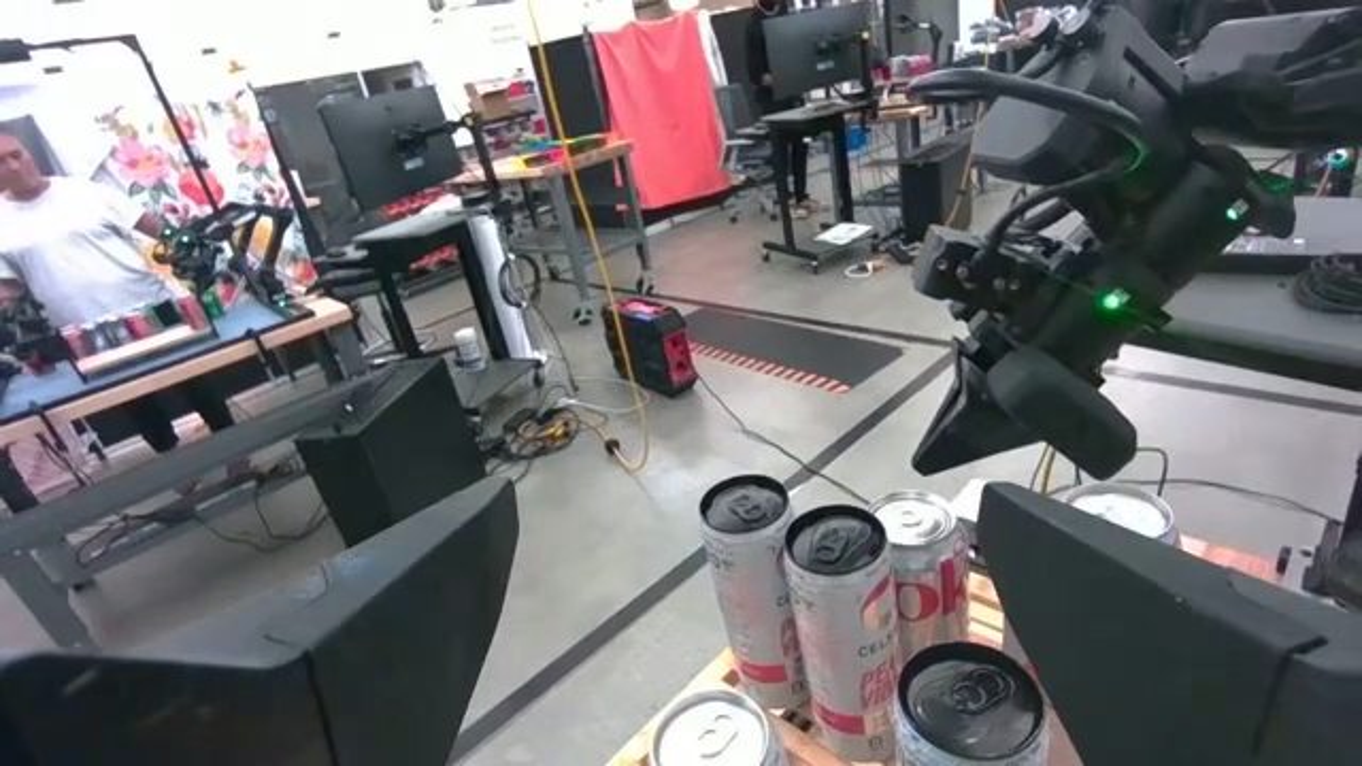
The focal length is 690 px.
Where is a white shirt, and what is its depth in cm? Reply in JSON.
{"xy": [69, 247], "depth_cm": 232.0}
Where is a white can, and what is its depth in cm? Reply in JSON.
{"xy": [839, 571], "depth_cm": 34.7}
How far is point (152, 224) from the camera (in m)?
2.47
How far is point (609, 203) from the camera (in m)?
4.77
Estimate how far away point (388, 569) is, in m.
0.07
